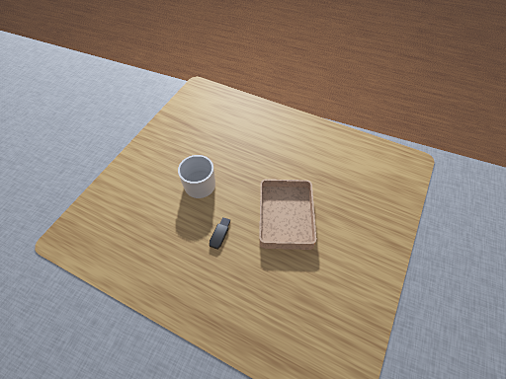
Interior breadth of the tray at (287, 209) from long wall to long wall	7.0 centimeters
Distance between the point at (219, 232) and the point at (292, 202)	11.3 centimeters
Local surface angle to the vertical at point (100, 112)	90°
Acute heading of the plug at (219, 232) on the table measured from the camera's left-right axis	70°
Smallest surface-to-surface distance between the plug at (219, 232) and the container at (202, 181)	4.6 centimeters
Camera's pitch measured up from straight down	34°
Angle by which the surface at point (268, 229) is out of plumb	90°
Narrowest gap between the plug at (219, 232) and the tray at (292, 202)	4.0 centimeters
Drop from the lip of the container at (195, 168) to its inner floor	3.4 centimeters
